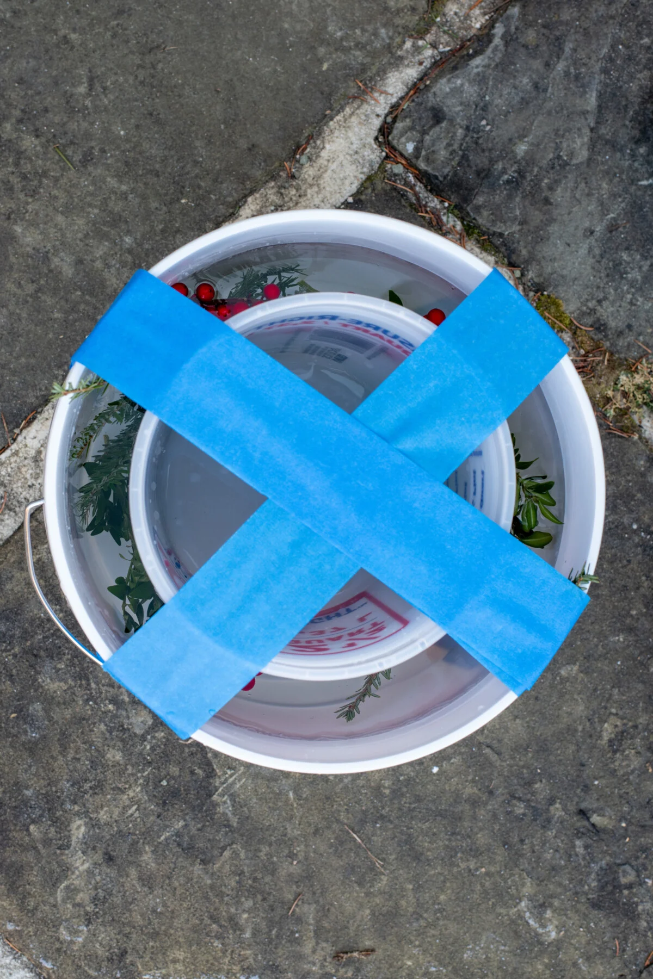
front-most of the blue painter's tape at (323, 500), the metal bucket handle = The blue painter's tape.
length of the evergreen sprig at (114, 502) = 112 millimeters.
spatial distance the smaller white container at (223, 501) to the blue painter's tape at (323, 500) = 95 millimeters.
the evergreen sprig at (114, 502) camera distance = 399 millimeters.
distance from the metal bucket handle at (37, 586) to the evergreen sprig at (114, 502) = 75 millimeters.
